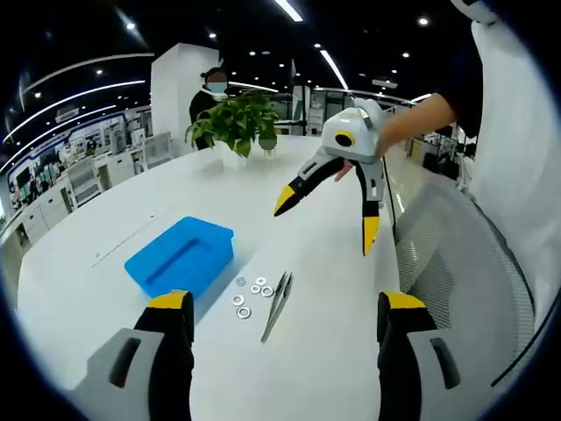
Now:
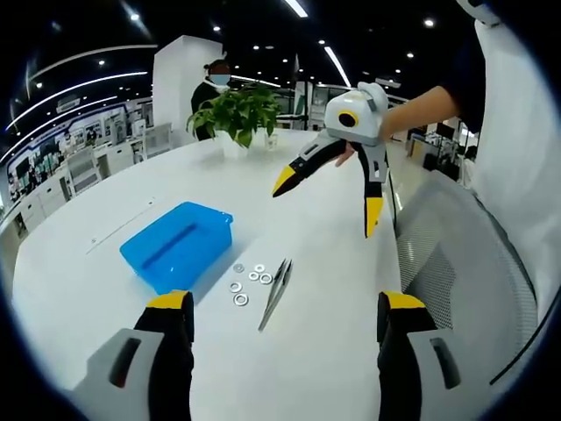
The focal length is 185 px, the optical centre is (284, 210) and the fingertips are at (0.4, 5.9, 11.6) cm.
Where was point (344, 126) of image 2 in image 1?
[341, 146]
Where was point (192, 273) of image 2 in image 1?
[195, 287]
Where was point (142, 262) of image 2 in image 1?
[146, 278]
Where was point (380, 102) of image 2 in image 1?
[376, 118]
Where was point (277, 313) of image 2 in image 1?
[278, 325]
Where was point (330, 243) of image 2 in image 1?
[329, 255]
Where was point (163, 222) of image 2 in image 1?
[165, 237]
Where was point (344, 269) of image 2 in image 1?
[343, 280]
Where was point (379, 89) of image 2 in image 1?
[374, 105]
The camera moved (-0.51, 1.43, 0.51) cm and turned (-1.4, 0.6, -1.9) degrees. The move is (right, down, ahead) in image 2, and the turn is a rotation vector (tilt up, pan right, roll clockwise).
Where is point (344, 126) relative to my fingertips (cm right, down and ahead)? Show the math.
Match in image 1: (341, 146)
Lens distortion: too large to triangulate
Estimated depth ~ 21.6 cm
Right of the camera ~ 7.8 cm
Down from the camera ~ -11.0 cm
From the fingertips = (right, down, depth) - fingertips = (7.8, -11.0, 21.6) - (0.4, 5.9, 11.6) = (7.4, -16.9, 10.0) cm
Between the fingers? no
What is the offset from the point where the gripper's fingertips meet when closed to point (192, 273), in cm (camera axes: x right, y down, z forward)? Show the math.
Match in image 1: (195, 287)
Lens distortion: too large to triangulate
Estimated depth ~ 22.0 cm
Right of the camera ~ -12.5 cm
Down from the camera ~ 8.5 cm
From the fingertips = (right, down, depth) - fingertips = (-12.5, 8.5, 22.0) - (0.4, 5.9, 11.6) = (-12.9, 2.6, 10.4) cm
Between the fingers? no
